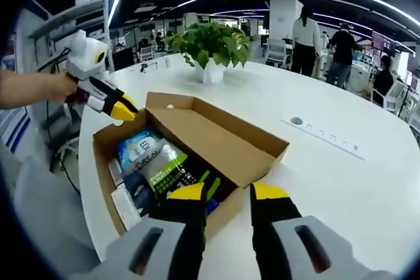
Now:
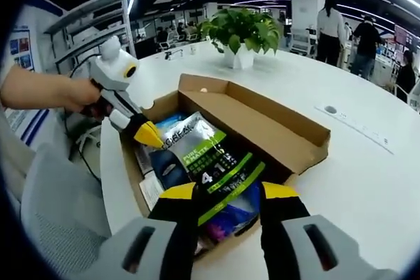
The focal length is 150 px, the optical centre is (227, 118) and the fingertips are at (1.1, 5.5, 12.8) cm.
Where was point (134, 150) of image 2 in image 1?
[108, 164]
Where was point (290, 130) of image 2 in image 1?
[250, 143]
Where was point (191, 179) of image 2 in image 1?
[157, 197]
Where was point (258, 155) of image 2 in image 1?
[214, 172]
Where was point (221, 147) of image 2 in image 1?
[182, 168]
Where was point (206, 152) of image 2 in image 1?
[170, 172]
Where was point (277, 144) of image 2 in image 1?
[230, 160]
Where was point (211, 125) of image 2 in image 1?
[174, 147]
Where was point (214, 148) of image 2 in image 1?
[177, 169]
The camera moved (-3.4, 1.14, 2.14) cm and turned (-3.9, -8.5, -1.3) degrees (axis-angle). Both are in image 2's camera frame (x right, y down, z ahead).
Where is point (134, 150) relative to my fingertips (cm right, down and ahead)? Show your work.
Match in image 1: (108, 164)
Lens distortion: too large to triangulate
Estimated depth ≈ 26.0 cm
Right of the camera ≈ -18.9 cm
Down from the camera ≈ 6.5 cm
Offset = (right, down, depth) − fingertips = (-18.9, 6.5, 26.0) − (1.1, 5.5, 12.8) = (-20.0, 1.0, 13.2) cm
Between the fingers? no
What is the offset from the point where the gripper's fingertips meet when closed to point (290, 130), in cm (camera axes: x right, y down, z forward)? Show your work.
Match in image 1: (250, 143)
Lens distortion: too large to triangulate
Estimated depth ≈ 29.6 cm
Right of the camera ≈ 13.1 cm
Down from the camera ≈ 2.3 cm
Offset = (right, down, depth) − fingertips = (13.1, 2.3, 29.6) − (1.1, 5.5, 12.8) = (12.0, -3.2, 16.8) cm
Between the fingers? no
